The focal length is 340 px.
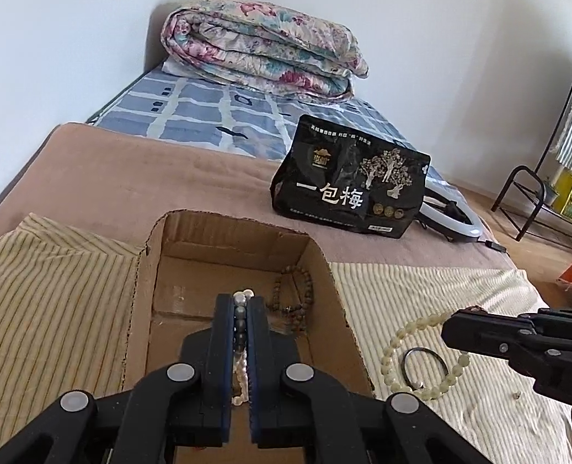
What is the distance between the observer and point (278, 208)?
513 millimetres

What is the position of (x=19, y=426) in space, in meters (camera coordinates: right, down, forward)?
(-0.190, 0.150, 0.162)

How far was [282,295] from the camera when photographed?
366 millimetres

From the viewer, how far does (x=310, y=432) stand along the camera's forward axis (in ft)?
0.22

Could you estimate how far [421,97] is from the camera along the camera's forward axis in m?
1.73

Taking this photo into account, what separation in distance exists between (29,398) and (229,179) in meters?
0.43

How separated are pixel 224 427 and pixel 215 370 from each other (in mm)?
17

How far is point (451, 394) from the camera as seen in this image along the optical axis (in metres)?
0.33

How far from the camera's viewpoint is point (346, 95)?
121.1 centimetres

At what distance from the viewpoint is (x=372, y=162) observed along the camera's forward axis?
501 millimetres

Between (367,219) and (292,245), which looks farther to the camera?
(367,219)

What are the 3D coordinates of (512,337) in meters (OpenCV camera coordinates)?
(0.116, 0.053, 0.138)

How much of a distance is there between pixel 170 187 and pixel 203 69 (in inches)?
29.69

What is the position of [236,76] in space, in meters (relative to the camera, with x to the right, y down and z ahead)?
(-0.158, -0.539, 1.084)

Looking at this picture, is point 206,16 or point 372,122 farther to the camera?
point 372,122

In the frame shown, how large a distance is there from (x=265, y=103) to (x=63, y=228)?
0.84 meters

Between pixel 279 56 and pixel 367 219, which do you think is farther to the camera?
pixel 279 56

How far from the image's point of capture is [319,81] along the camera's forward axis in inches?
45.66

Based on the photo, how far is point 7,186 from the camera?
358mm

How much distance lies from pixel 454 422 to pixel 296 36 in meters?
1.13

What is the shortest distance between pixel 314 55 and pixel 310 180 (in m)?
0.82

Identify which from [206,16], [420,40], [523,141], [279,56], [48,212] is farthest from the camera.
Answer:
[523,141]

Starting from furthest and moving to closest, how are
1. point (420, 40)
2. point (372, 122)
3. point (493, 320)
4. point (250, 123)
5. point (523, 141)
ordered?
point (523, 141)
point (420, 40)
point (372, 122)
point (250, 123)
point (493, 320)
